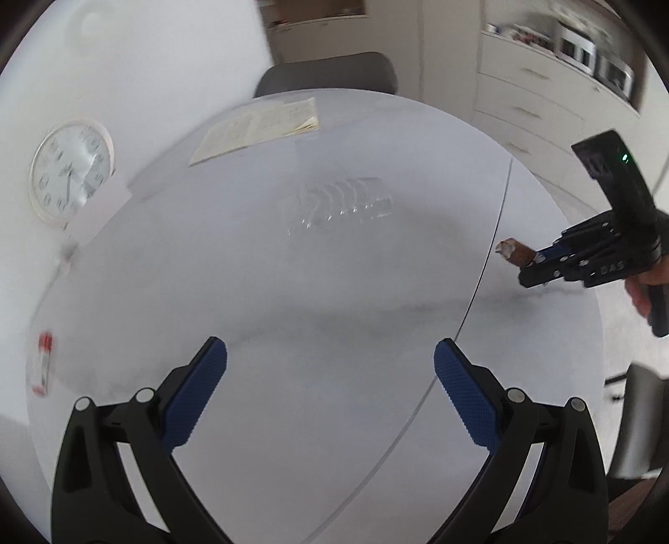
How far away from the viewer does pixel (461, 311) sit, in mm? Close to 241 millimeters.
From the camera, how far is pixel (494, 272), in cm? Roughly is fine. Somewhere near 26 centimeters.
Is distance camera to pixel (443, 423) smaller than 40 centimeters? yes
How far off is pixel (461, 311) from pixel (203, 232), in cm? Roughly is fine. The distance is about 37 centimeters.
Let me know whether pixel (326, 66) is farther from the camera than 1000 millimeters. no
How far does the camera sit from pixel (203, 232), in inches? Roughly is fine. Somewhere near 14 inches.
